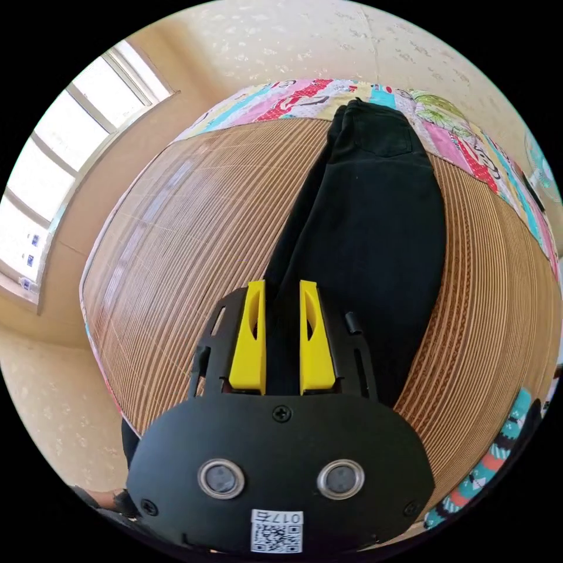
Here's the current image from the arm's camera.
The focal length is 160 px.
The surface at (226, 213) or the surface at (391, 389): which one is nearer the camera?
(A) the surface at (391, 389)
(B) the surface at (226, 213)
A
The surface at (356, 233) and the surface at (231, 270): which one is nearer to the camera?
(A) the surface at (231, 270)
(B) the surface at (356, 233)
B
Tell me the distance from the viewpoint to the surface at (141, 326).
(A) 0.246 m
(B) 0.137 m
(C) 0.441 m
A
